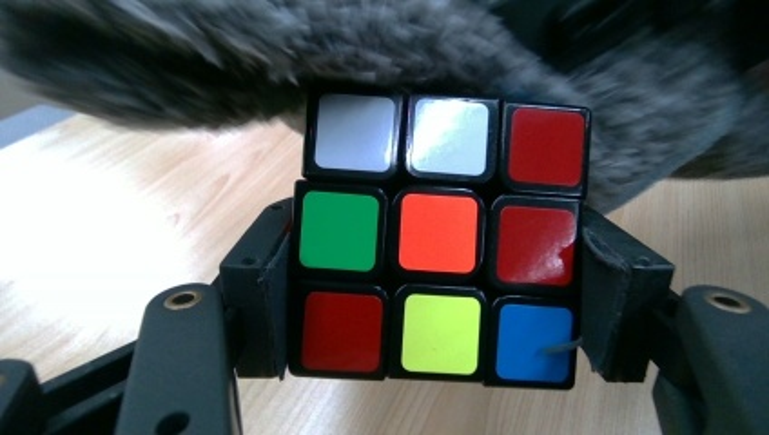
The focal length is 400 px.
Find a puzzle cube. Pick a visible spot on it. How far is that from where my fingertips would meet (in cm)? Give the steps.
Where the fingertips would meet: at (417, 243), depth ≈ 11.4 cm
Puzzle cube: at (439, 240), depth ≈ 8.3 cm
Forward = object depth - fingertip depth = 8.3 - 11.4 = -3.1 cm
Right of the fingertips ≈ 0.2 cm
Down from the fingertips ≈ -0.3 cm
Distance = √(forward² + right² + down²) = √((-3.1)² + 0.2² + (-0.3)²) = 3.1 cm
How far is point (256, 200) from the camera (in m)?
0.281
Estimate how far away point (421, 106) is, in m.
0.083
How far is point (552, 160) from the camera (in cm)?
8.3
